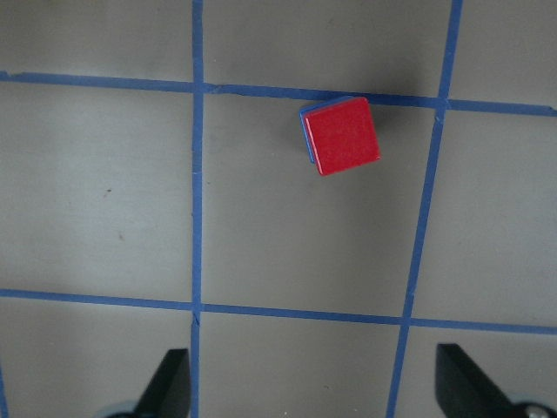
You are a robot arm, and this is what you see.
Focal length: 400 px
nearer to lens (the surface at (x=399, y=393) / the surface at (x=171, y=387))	the surface at (x=171, y=387)
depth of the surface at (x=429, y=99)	393 mm
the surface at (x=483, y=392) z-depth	112 mm
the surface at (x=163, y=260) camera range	448 mm
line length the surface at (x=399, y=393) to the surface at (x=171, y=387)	439 mm
